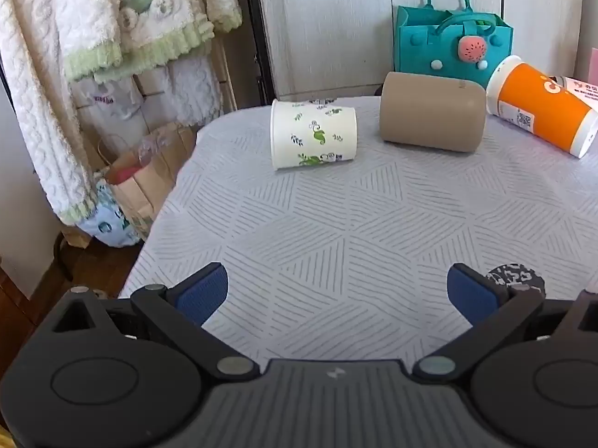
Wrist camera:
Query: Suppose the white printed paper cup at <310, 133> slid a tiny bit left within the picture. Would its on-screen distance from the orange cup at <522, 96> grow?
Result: yes
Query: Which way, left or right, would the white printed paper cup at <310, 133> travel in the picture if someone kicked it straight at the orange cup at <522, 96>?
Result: right
